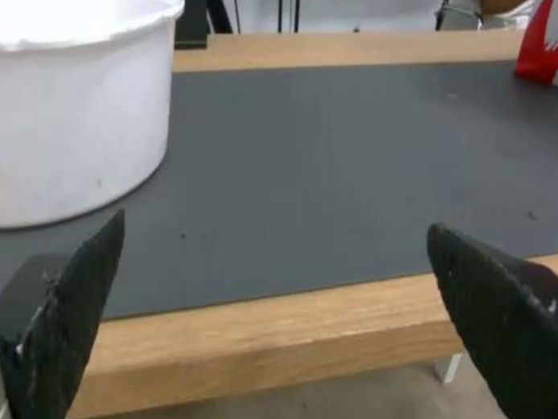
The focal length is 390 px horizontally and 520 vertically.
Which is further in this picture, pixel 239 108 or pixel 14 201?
pixel 239 108

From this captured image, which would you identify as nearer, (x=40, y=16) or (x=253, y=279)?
(x=253, y=279)

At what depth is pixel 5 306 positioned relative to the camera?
8.0 centimetres

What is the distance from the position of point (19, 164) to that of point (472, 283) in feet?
0.803

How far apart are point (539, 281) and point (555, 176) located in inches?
12.26

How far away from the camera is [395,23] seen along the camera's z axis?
3.218 m

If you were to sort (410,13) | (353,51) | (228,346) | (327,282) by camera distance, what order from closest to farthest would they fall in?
1. (228,346)
2. (327,282)
3. (353,51)
4. (410,13)

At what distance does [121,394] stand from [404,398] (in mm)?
1124

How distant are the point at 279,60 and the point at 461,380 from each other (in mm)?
1000

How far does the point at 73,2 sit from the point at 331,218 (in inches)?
11.87

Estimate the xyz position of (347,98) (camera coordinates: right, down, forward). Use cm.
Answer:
(7.9, -9.8, 48.1)

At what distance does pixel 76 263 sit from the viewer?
0.095 meters

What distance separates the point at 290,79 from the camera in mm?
532

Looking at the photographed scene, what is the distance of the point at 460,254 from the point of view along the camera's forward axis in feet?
0.367

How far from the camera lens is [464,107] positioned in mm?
480

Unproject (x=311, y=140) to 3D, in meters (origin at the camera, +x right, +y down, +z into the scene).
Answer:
(0.029, -0.048, 0.377)

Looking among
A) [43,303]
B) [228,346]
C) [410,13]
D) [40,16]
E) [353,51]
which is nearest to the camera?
[43,303]

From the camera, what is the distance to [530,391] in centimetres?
8.8

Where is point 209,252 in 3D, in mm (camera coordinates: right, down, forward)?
(-44, 20, 239)

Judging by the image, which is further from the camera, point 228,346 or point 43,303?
point 228,346

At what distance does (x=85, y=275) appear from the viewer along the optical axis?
0.100 m

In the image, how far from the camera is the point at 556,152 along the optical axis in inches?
15.26

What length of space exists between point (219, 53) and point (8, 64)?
0.463 meters
